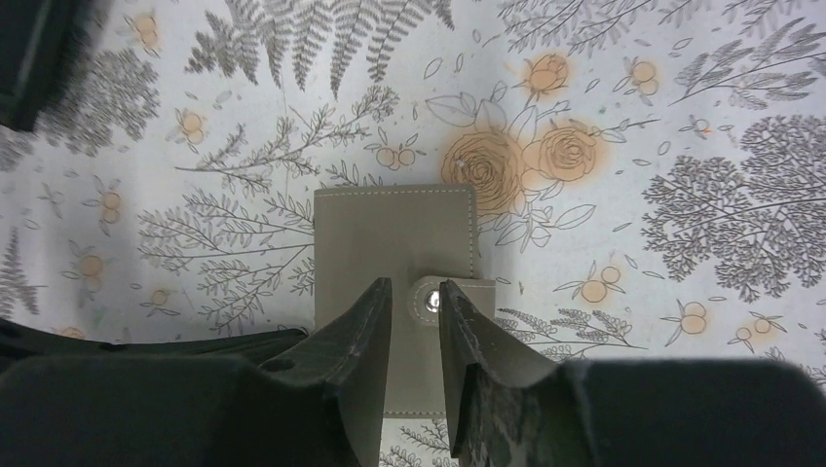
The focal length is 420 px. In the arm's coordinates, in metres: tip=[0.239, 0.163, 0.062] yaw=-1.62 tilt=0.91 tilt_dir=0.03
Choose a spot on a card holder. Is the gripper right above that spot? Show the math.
Card holder: at (394, 231)
Spot straight below the gripper: (425, 282)
Error right in the image: about -0.015 m
Error up in the image: about 0.023 m
Image right, in the arm's axes = (cos(yaw), sin(yaw)) = (cos(-1.62), sin(-1.62)) = (-0.049, -0.999)
Image up, in the arm's axes = (-sin(yaw), cos(yaw)) = (0.999, -0.049)
Move = error right * image right + error up * image up = -0.015 * (-0.049, -0.999) + 0.023 * (0.999, -0.049) = (0.024, 0.014) m
New position = tip + move = (0.239, 0.163) + (0.024, 0.014) = (0.263, 0.177) m
Distance to move = sqrt(0.024^2 + 0.014^2) = 0.028 m
Lined up (within 0.02 m)? 0.028 >= 0.02, so no
